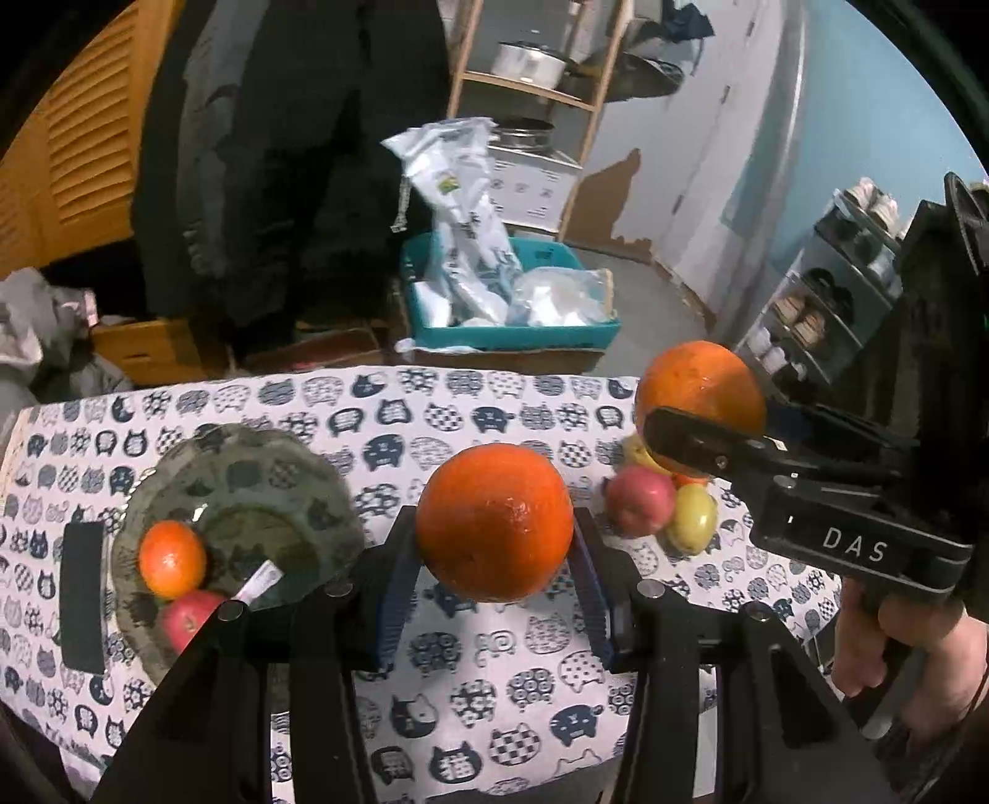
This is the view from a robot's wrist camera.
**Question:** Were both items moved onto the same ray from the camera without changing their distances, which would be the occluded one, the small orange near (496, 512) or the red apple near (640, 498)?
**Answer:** The red apple

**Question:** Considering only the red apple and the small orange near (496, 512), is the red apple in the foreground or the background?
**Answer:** The background

